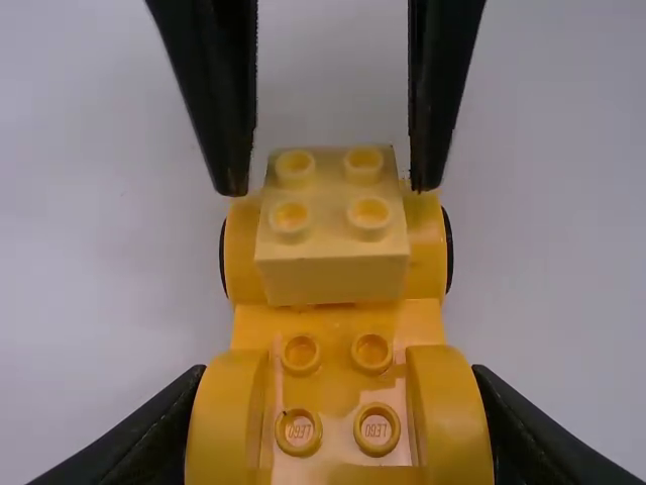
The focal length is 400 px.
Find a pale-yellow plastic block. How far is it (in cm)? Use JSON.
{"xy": [330, 237], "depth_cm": 8.4}
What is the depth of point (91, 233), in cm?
14.5
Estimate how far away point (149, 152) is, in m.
0.169
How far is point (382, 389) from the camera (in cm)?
8.8
